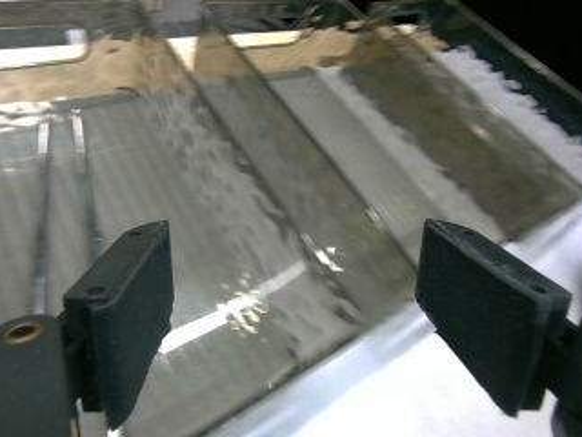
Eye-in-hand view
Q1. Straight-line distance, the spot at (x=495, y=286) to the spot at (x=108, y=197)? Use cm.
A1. about 23.9 cm

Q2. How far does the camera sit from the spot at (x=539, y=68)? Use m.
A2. about 0.442 m

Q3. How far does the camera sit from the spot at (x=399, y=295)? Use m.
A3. about 0.220 m

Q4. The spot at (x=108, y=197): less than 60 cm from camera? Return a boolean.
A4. true

